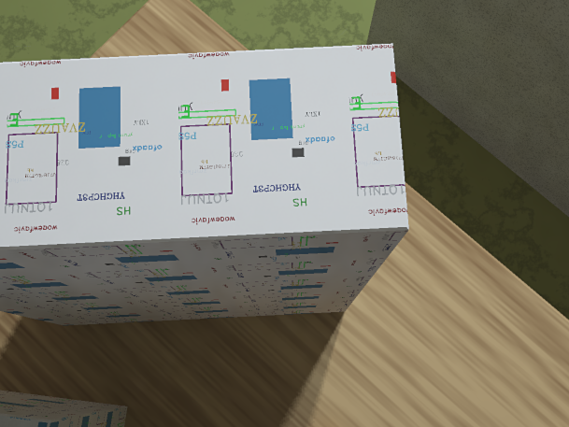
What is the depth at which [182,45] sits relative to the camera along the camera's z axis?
0.55 m

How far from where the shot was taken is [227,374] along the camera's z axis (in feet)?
1.66

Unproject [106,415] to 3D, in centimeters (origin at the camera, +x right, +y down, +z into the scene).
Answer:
(-10.1, 11.5, 44.8)

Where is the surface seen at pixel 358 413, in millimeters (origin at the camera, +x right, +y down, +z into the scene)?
(47, 127, 500)

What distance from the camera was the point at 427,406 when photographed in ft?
1.64

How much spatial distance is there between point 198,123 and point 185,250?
41mm

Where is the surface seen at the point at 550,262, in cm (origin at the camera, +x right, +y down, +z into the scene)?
(41.7, 7.6, 122.1)

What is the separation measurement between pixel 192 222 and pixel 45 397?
307 millimetres

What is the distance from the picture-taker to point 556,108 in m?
1.00

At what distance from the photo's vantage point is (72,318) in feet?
1.51

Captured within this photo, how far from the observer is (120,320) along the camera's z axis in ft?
1.61

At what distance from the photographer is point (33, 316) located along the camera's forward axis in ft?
1.44

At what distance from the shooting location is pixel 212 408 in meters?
0.50

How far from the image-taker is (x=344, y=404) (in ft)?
1.65
